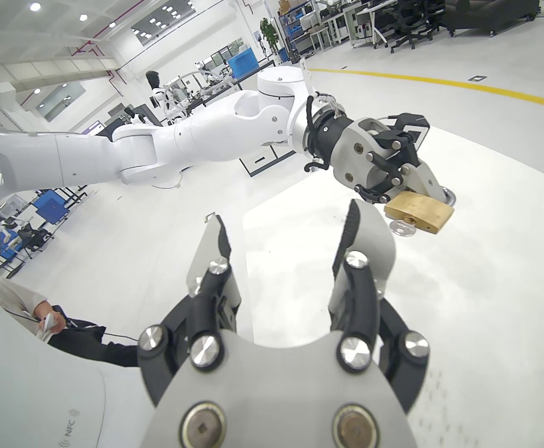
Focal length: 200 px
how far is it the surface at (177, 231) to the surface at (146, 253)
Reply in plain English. The distance is about 1.5 feet.
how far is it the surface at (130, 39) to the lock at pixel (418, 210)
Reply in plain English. The distance is about 25.9 feet.
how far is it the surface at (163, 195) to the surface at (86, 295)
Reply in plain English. The distance is about 6.3 feet.
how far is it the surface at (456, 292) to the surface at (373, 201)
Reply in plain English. The distance is about 0.7 feet.
